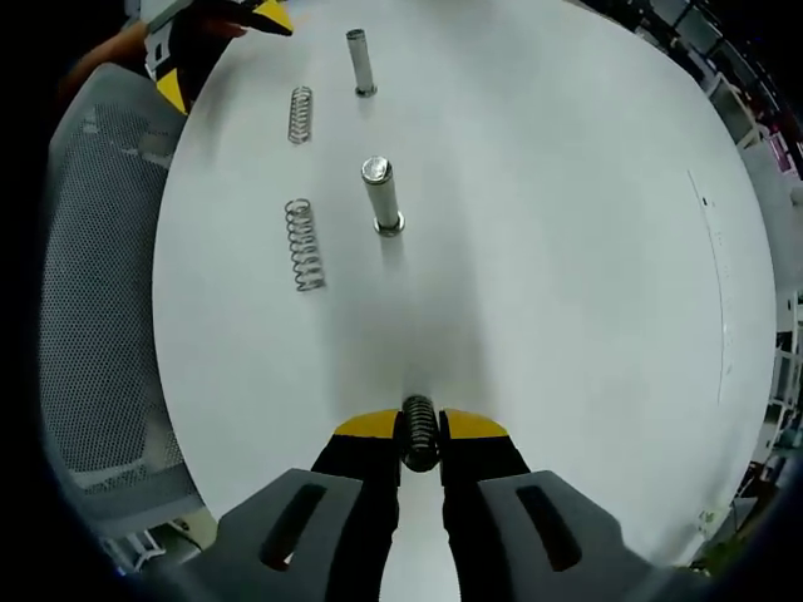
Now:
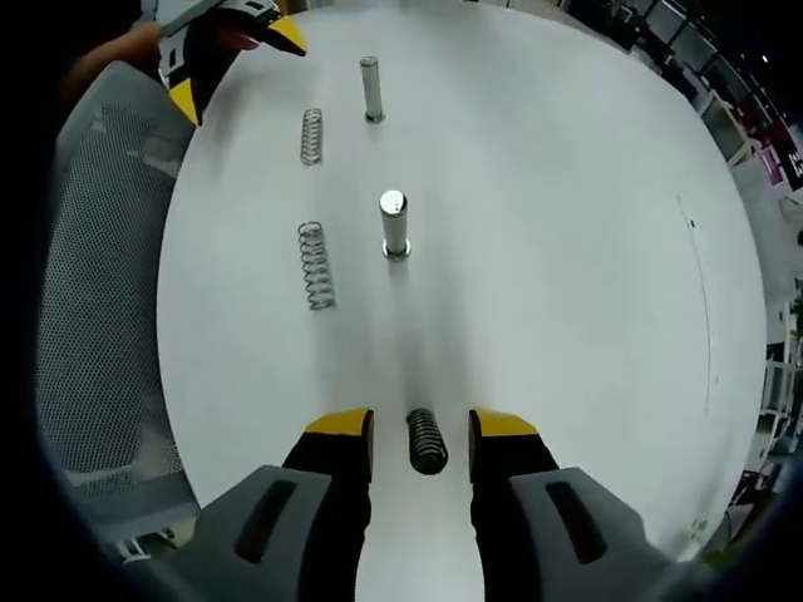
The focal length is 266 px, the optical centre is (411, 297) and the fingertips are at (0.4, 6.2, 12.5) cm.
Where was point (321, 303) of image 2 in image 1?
[309, 284]
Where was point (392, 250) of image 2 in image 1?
[383, 224]
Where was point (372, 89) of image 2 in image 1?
[360, 63]
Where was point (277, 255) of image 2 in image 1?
[266, 237]
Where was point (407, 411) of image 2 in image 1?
[403, 398]
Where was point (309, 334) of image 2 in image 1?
[299, 317]
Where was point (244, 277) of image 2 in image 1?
[233, 262]
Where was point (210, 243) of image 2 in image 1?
[201, 230]
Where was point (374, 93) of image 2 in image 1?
[363, 66]
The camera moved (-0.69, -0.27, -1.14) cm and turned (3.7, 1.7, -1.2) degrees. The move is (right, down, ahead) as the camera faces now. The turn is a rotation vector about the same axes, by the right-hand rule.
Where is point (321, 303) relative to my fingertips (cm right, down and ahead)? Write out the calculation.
Match in image 1: (309, 284)
Lens distortion: small
With the camera's turn undone = (309, 284) rotated by (-3.7, -1.7, 1.2) degrees = (300, 299)
Parallax in x = 300 - 321 = -21 px
Pixels from centre = 300 - 411 = -111 px
Depth = (focal length * move right - pixels from centre * move ahead) / parallax = (266 * (-0.69) - (-111) * (-1.14)) / (-21) = (-183.54 - 126.54) / (-21) = -310.08 / (-21) = 14.8 cm
Right of the camera ~ -5.2 cm
Down from the camera ~ 0.3 cm
From the fingertips = (right, down, depth) - fingertips = (-5.2, 0.3, 14.8) - (0.4, 6.2, 12.5) = (-5.6, -5.9, 2.3) cm
Would the fingertips close on that exact spot? no
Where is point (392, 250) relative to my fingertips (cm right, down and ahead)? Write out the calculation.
Match in image 1: (383, 224)
Lens distortion: small
With the camera's turn undone = (383, 224) rotated by (-3.7, -1.7, 1.2) degrees = (377, 241)
Parallax in x = 377 - 392 = -15 px
Pixels from centre = 377 - 411 = -34 px
Depth = (focal length * move right - pixels from centre * move ahead) / parallax = (266 * (-0.69) - (-34) * (-1.14)) / (-15) = (-183.54 - 38.76) / (-15) = -222.3 / (-15) = 14.8 cm
Right of the camera = (x - centre x) * depth / focal length = (392 - 411) * 14.8 / 266 = -1.1 cm
Down from the camera = (y - centre y) * depth / focal length = (250 - 297) * 14.8 / 266 = -2.6 cm
From the fingertips = (right, down, depth) - fingertips = (-1.1, -2.6, 14.8) - (0.4, 6.2, 12.5) = (-1.5, -8.8, 2.3) cm
Would the fingertips close on that exact spot? no
